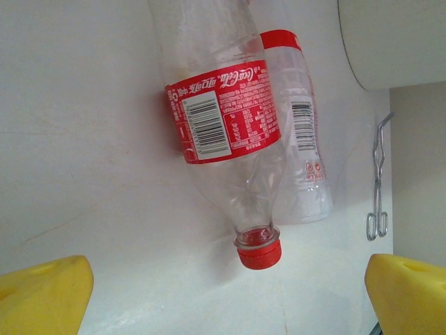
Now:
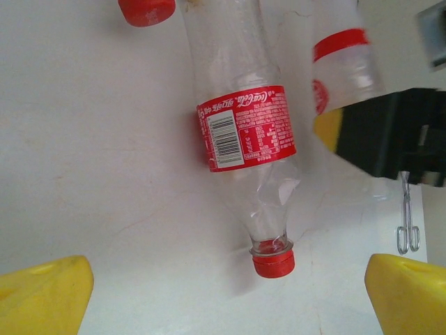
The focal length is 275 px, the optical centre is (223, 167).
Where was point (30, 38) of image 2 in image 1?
out of view
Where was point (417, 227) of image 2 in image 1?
[385, 213]
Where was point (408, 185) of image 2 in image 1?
[379, 170]
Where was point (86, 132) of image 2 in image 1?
out of view
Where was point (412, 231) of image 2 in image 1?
[381, 217]
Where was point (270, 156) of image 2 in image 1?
moved
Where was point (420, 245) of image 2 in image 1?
[388, 230]
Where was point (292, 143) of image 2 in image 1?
moved
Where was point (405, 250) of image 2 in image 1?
[374, 236]
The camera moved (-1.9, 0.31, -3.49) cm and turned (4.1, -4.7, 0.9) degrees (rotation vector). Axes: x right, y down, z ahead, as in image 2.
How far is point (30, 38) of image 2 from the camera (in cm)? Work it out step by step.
In image 1: out of view, so can't triangulate
Depth ≈ 13.8 cm
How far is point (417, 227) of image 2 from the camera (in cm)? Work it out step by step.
In image 1: (385, 213)
Lens distortion: small
With the camera's turn undone = (385, 213) rotated by (-4.1, 4.7, -0.9) degrees = (421, 234)
Disparity in y = 234 − 227 = 7 px, too small to triangulate
Depth ≈ 52.6 cm
